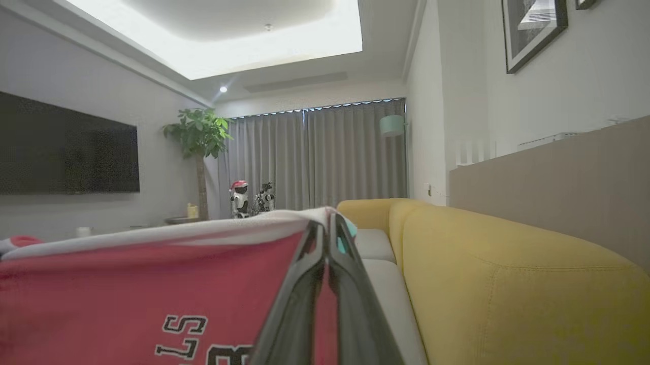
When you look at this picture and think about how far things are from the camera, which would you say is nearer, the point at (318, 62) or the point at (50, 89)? the point at (50, 89)
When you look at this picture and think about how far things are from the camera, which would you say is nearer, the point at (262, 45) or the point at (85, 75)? the point at (85, 75)
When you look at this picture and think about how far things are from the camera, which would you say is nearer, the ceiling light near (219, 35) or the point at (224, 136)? the ceiling light near (219, 35)
